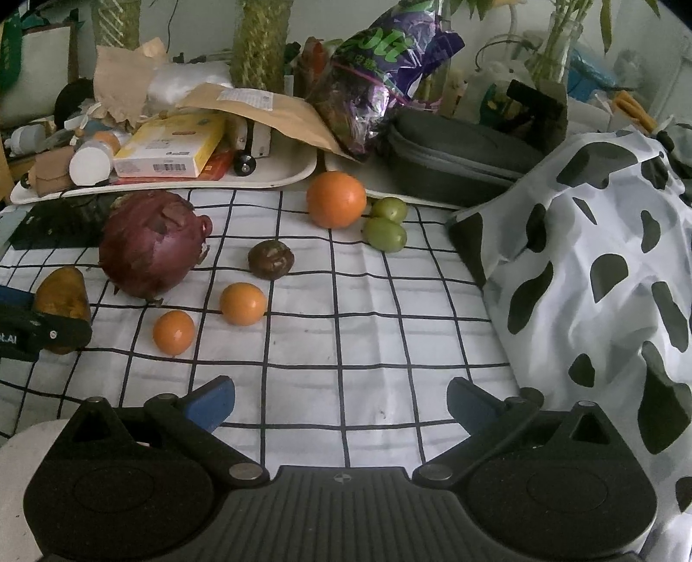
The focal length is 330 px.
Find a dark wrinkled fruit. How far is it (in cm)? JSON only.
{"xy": [271, 258], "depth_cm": 23.1}
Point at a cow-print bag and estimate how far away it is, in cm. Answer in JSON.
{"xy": [597, 281], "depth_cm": 20.1}
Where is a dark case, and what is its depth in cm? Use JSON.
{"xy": [454, 156], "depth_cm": 26.9}
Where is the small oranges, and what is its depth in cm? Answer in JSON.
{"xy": [174, 332], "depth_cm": 18.0}
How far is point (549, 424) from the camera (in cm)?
7.1
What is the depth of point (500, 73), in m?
0.356
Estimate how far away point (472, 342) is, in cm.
23.1
